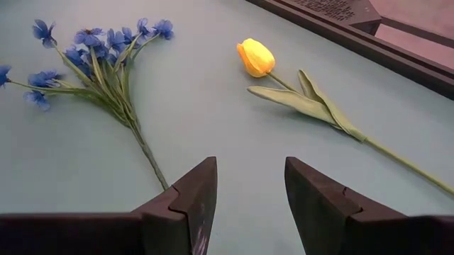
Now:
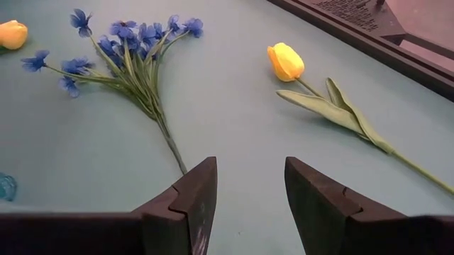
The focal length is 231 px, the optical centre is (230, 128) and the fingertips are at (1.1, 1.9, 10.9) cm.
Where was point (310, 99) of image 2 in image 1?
[281, 93]
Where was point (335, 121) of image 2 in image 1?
[307, 113]
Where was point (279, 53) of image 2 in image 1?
[248, 49]
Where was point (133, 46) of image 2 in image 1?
[100, 54]
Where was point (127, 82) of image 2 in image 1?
[98, 91]
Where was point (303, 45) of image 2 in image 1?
[272, 39]
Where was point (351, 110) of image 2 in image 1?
[323, 101]
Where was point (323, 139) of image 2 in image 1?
[297, 132]
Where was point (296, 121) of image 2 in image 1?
[269, 116]
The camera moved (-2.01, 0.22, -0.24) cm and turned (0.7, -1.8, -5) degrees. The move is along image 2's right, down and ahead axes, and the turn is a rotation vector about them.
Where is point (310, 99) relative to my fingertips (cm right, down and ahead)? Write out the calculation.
Same point in image 1: (281, 93)
Lens distortion: small
With the camera's turn undone = (281, 93) rotated by (-0.7, 1.8, 5) degrees = (291, 101)
Disparity in x = 291 - 310 = -19 px
Pixels from centre = 291 - 230 = 61 px
Depth = (focal length * move right - pixels from centre * move ahead) / disparity = (231 * (-2.01) - 61 * (-0.24)) / (-19) = (-464.31 - (-14.64)) / (-19) = -449.67 / (-19) = 23.7 cm
Right of the camera = (x - centre x) * depth / focal length = (310 - 230) * 23.7 / 231 = 8.2 cm
Down from the camera = (y - centre y) * depth / focal length = (99 - 128) * 23.7 / 231 = -3.0 cm
From the fingertips = (right, down, depth) - fingertips = (8.2, -3.0, 23.7) - (1.1, 1.9, 10.9) = (7.1, -4.9, 12.8) cm
Between the fingers? no
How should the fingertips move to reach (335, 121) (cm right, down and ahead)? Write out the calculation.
Same point in image 1: (307, 113)
Lens distortion: small
With the camera's turn undone = (307, 113) rotated by (-0.7, 1.8, 5) degrees = (316, 123)
Disparity in x = 316 - 335 = -19 px
Pixels from centre = 316 - 230 = 86 px
Depth = (focal length * move right - pixels from centre * move ahead) / disparity = (231 * (-2.01) - 86 * (-0.24)) / (-19) = (-464.31 - (-20.64)) / (-19) = -443.67 / (-19) = 23.4 cm
Right of the camera = (x - centre x) * depth / focal length = (335 - 230) * 23.4 / 231 = 10.6 cm
Down from the camera = (y - centre y) * depth / focal length = (121 - 128) * 23.4 / 231 = -0.7 cm
From the fingertips = (right, down, depth) - fingertips = (10.6, -0.7, 23.4) - (1.1, 1.9, 10.9) = (9.5, -2.6, 12.5) cm
Between the fingers? no
